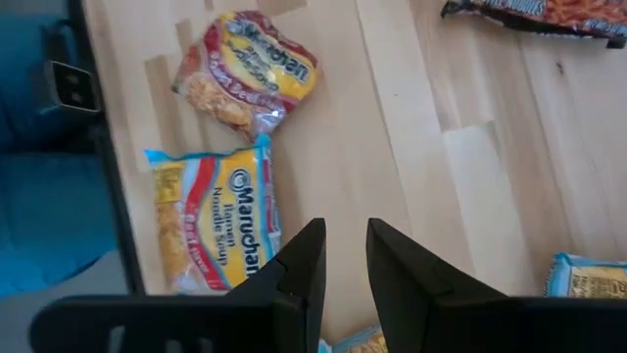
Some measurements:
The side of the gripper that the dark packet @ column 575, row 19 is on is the right.
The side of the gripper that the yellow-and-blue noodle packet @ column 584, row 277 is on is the right.
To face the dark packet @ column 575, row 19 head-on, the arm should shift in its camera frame up.
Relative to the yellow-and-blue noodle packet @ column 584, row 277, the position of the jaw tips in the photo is higher.
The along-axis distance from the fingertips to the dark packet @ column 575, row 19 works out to 16 cm.
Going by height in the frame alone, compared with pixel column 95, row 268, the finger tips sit higher.
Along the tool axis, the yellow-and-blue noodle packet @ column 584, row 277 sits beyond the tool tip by 9 cm.
